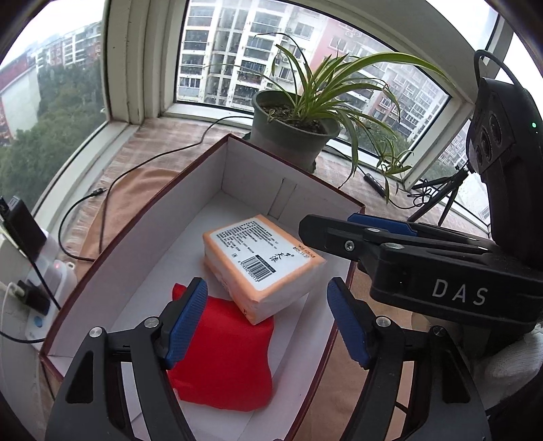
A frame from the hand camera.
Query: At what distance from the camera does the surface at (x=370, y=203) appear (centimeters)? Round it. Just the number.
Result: 41
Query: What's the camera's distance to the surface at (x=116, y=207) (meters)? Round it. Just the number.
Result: 0.24
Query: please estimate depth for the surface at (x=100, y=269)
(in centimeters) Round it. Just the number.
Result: 12
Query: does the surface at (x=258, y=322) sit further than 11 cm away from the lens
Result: yes
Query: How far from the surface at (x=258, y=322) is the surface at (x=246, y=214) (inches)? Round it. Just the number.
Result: 6
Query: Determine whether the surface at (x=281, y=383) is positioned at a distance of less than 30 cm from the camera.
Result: yes
